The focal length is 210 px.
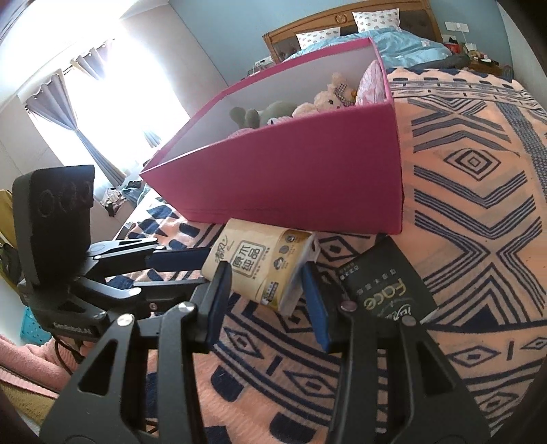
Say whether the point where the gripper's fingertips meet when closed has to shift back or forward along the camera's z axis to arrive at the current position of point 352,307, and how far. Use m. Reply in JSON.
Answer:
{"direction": "back", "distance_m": 0.057}

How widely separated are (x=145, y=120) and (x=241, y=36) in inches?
60.04

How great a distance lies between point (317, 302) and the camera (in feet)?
0.264

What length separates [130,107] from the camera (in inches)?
72.99

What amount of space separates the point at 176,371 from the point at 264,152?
12.0cm

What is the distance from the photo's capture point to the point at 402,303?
0.307 ft

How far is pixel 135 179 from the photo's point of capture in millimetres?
2052

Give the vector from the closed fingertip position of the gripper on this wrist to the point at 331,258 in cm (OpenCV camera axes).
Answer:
(5.2, -0.2, 2.8)

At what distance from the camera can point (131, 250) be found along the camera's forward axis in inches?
5.95

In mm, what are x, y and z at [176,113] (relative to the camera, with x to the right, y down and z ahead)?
(-1095, -1261, 2244)

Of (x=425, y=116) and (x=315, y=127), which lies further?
(x=425, y=116)

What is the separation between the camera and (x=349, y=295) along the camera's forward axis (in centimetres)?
11.8

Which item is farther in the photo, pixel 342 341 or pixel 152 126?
pixel 152 126

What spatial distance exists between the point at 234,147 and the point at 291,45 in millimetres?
2241

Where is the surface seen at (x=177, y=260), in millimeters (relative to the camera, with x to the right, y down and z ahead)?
(-68, 36, 152)

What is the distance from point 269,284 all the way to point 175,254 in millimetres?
81

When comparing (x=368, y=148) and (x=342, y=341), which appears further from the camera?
(x=368, y=148)

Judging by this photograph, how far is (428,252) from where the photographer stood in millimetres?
115

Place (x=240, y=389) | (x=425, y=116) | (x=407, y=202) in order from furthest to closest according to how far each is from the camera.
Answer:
(x=425, y=116)
(x=407, y=202)
(x=240, y=389)

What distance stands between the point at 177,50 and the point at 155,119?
1005mm

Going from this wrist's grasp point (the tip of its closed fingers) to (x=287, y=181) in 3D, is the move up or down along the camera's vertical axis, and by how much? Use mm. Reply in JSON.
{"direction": "up", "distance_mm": 59}

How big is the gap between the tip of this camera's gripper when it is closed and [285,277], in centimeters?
2.0

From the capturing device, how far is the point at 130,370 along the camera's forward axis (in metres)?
0.044

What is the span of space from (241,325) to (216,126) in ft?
1.060

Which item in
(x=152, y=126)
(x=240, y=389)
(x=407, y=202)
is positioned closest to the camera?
(x=240, y=389)

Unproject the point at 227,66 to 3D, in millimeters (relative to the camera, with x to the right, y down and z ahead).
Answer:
(-492, -1980, 2270)

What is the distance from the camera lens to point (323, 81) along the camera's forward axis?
0.264 m
